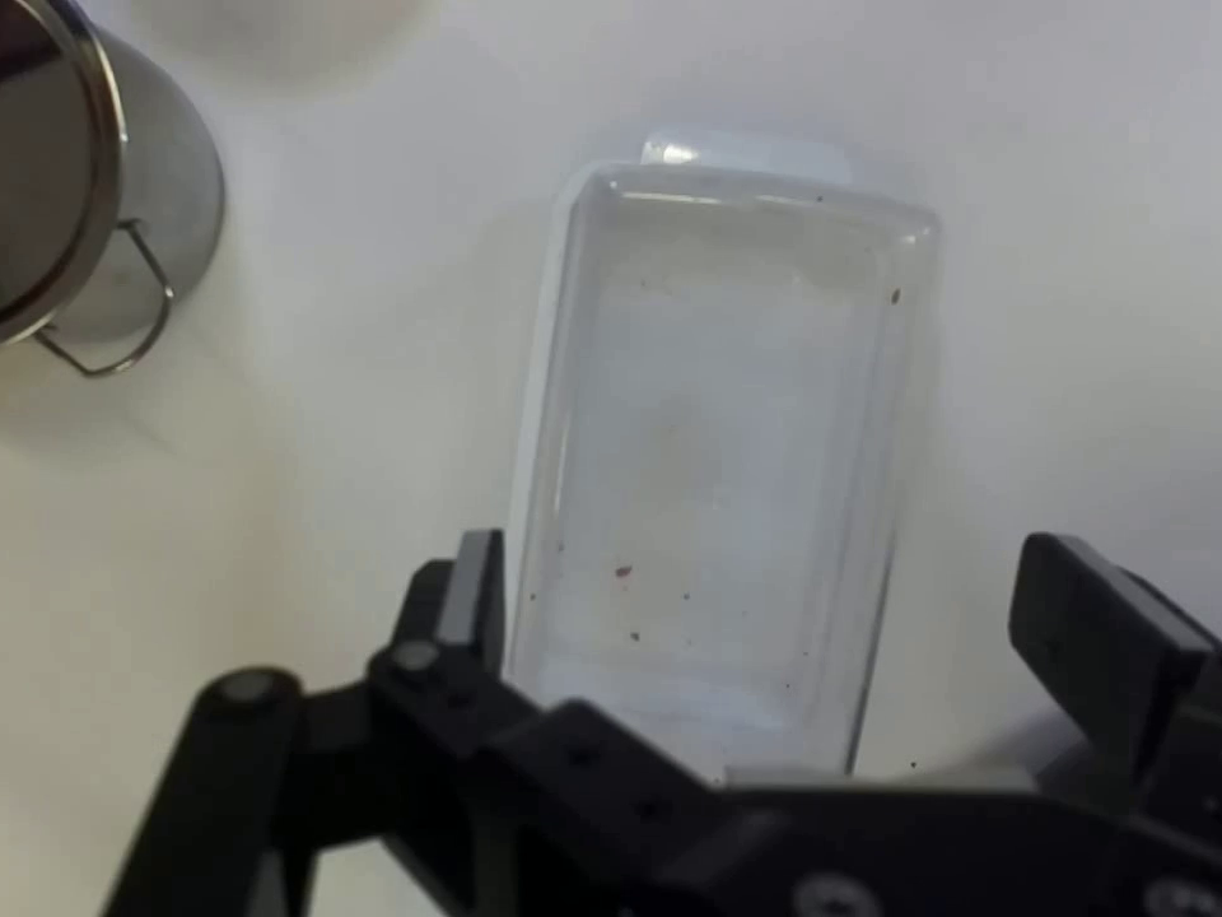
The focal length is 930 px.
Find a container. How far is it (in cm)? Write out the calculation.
Pixel: (740, 275)
Endpoints: (523, 425), (898, 482)
Size in the image = √((898 - 523)² + (482 - 425)²) = 379 px
Real size ≈ 11.0 cm
Depth = focal length · real size / size in the image = 930 · 11.0 / 379 = 27.0 cm
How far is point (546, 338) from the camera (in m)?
0.27
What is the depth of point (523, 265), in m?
0.27
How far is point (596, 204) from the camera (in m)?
0.27
